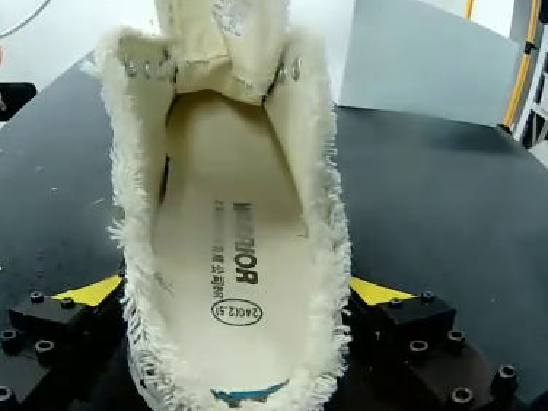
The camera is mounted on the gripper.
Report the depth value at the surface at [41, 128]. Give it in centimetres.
It's roughly 22 centimetres from the lens.

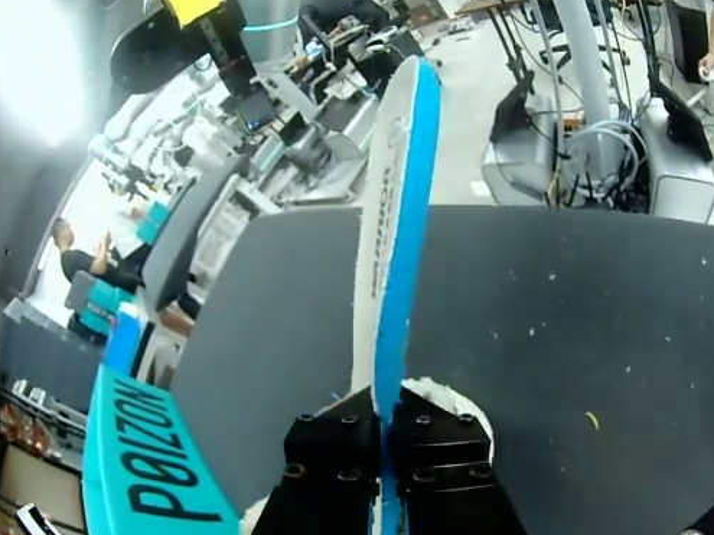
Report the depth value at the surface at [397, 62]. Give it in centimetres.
It's roughly 164 centimetres from the lens.

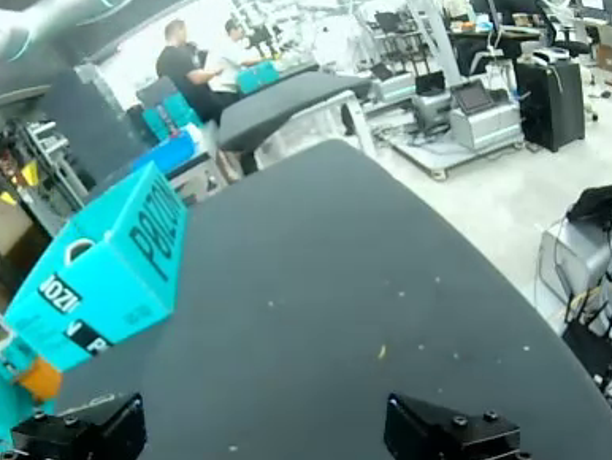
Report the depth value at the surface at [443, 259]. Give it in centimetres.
It's roughly 36 centimetres from the lens.

